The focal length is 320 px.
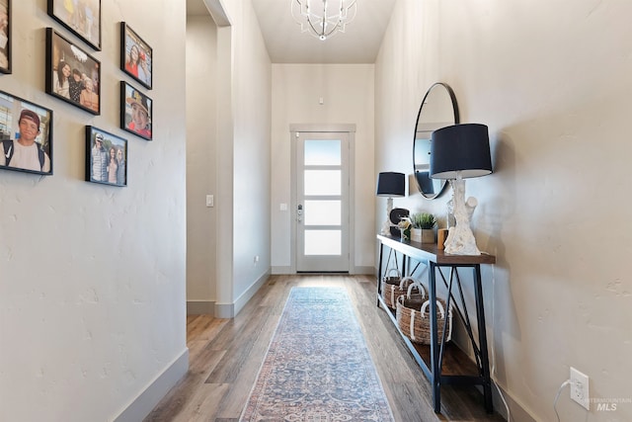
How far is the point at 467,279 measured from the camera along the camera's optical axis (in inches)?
77.5

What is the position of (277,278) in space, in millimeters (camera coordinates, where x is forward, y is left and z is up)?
(4926, 580, -1025)

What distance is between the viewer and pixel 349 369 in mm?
2037

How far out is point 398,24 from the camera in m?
3.67

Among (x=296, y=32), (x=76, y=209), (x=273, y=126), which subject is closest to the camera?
(x=76, y=209)

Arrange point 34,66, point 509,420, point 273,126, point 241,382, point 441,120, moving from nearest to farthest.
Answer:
point 34,66, point 509,420, point 241,382, point 441,120, point 273,126

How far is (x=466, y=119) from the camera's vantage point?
201 centimetres

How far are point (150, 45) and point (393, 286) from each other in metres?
2.51

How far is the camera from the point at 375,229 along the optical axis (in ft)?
16.8

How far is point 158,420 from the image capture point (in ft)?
5.02

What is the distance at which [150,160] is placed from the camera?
5.37 ft

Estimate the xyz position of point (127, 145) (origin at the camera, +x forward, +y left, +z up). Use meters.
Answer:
(1.43, 0.84, 0.29)

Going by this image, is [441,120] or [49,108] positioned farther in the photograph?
[441,120]

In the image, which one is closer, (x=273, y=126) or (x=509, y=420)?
(x=509, y=420)

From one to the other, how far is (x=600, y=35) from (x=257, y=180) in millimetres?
3549

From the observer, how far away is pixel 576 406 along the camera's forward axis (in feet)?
3.75

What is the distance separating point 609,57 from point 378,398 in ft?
5.70

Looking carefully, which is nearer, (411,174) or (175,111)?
(175,111)

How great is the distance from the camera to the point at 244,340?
2.52 meters

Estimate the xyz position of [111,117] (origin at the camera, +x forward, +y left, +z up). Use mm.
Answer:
(1329, 844, 386)

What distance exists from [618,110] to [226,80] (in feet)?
9.47

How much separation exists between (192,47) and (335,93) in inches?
97.2

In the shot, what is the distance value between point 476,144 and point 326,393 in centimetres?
151
